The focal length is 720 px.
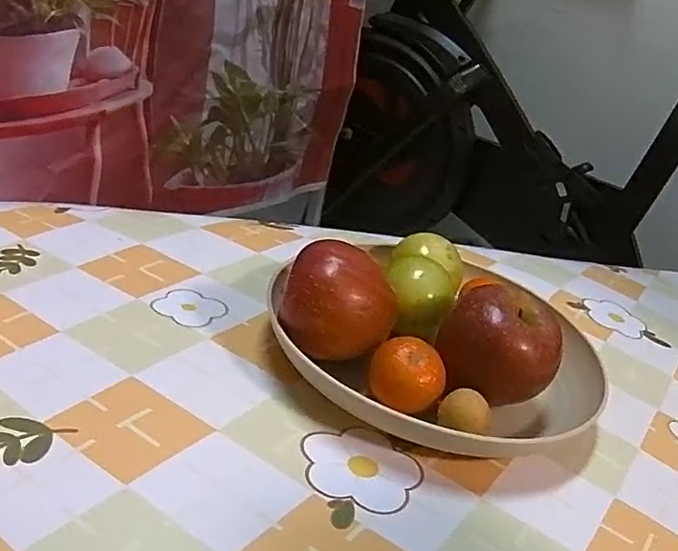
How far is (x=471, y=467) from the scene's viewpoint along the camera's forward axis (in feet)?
1.086

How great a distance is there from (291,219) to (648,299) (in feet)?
3.118

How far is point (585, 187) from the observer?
1120 millimetres

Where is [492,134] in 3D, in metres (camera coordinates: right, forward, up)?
(0.314, 1.428, 0.295)

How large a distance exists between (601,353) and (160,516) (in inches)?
13.01

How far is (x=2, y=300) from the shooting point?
37.4 centimetres

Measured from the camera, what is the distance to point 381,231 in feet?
5.144

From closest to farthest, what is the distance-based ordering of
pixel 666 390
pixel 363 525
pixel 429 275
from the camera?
pixel 363 525 < pixel 429 275 < pixel 666 390

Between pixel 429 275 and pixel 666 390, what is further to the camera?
pixel 666 390

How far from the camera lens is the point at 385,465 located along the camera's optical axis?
319 mm

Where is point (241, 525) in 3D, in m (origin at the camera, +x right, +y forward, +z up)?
(-0.038, 0.266, -0.098)

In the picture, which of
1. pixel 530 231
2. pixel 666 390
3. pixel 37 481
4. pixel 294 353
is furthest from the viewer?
pixel 530 231

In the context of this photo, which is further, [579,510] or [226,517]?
[579,510]

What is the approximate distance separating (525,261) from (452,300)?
0.214 meters

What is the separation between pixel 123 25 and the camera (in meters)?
0.922

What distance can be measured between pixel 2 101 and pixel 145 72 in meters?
0.239

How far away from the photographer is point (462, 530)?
291mm

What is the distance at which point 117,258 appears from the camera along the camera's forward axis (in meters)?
0.442

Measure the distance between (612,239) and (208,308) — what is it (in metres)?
1.066

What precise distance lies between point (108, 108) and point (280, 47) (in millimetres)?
369

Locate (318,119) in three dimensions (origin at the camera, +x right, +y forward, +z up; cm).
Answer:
(-3.2, 137.3, 30.5)

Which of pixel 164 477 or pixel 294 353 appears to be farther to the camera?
pixel 294 353

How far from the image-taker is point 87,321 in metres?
0.372
